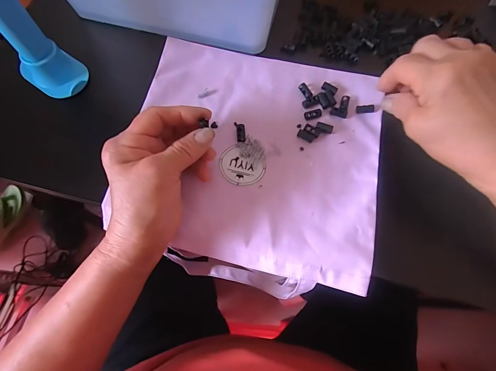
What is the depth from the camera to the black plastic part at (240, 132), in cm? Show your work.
Edges: (239, 123), (242, 142)
Physical size across the view ≈ 2.1 cm
Size in pixels = sqrt((242 - 239)^2 + (142 - 123)^2) = 19 px
Focal length ≈ 300 px
Distance = focal length * physical size / size in pixels = 300 * 2.1 / 19 = 33.2 cm
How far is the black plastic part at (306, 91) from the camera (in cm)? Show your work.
Edges: (300, 84), (311, 98)
Physical size across the view ≈ 2.1 cm
Size in pixels = sqrt((311 - 300)^2 + (98 - 84)^2) = 18 px
Distance = focal length * physical size / size in pixels = 300 * 2.1 / 18 = 35.0 cm
